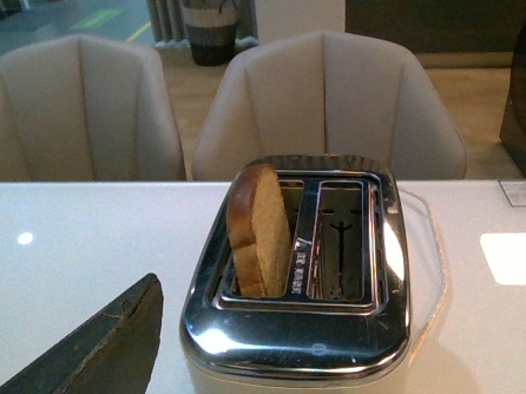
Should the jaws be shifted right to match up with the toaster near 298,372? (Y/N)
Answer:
N
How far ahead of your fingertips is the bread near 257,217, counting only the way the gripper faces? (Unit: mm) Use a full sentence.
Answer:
Projected onto the approach axis, the distance from the fingertips to the bread near 257,217 comes to 205 millimeters.
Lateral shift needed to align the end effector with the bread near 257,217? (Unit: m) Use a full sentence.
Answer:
Lining my fingers up with the bread near 257,217 takes a sideways move of 0.050 meters to the left.
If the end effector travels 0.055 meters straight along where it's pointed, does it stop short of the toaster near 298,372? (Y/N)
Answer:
Y
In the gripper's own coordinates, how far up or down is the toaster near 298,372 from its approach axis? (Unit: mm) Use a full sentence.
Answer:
The up/down move of the end effector in its own frame that lines it up with the toaster near 298,372 is 154 millimeters down.
